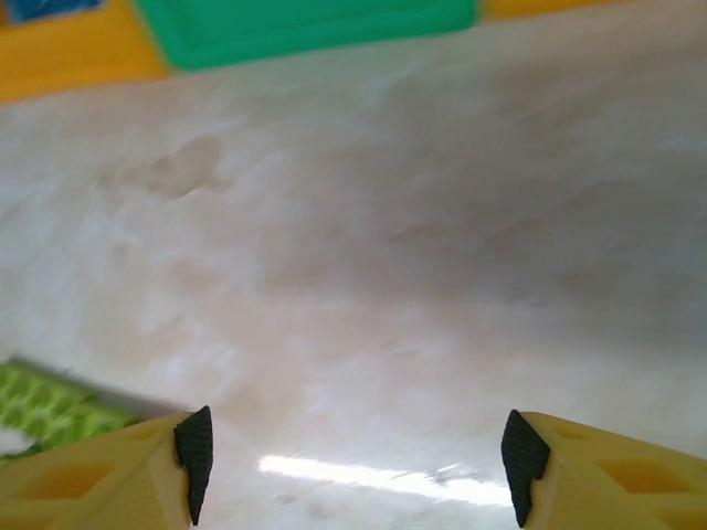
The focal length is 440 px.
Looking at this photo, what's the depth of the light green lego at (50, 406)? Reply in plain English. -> Around 218 mm.
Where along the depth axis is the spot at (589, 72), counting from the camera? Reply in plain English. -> 156 mm.
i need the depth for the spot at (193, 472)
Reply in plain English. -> 87 mm from the camera.
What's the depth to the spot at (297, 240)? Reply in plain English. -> Around 190 mm.
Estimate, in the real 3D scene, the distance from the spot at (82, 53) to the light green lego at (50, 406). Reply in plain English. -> About 170 mm, straight-line.
